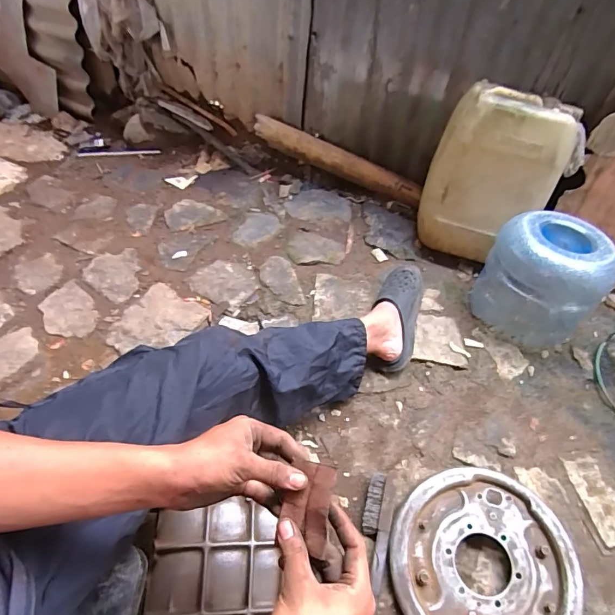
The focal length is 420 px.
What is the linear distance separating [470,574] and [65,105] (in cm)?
170.7

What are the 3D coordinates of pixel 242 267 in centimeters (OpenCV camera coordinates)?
(-16.8, -10.3, 109.4)

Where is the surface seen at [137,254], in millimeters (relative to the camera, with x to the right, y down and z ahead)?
(-438, -135, 1093)

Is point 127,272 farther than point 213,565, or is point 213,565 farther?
point 127,272

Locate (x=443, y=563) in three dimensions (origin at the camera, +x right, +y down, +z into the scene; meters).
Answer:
(0.226, 0.425, 0.677)

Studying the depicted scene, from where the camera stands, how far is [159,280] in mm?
1039

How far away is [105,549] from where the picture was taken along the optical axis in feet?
1.435

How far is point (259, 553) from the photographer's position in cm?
53.2

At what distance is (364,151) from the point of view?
4.503 ft

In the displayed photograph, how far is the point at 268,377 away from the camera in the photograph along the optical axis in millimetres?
676

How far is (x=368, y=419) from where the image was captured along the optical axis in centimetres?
86.8

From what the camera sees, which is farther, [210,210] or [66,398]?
[210,210]

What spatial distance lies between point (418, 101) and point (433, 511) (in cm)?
106.1

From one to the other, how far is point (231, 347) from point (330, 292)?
46.2cm

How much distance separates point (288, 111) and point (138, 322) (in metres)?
0.814

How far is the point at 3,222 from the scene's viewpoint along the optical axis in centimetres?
111.3

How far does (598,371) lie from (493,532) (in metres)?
0.513

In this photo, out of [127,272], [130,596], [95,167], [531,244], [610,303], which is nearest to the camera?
[130,596]

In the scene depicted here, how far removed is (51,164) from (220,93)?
566 millimetres

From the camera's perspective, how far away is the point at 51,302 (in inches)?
37.99

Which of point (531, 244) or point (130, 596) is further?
point (531, 244)

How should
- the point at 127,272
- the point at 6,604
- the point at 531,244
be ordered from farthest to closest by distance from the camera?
the point at 127,272 → the point at 531,244 → the point at 6,604

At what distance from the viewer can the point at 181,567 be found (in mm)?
510
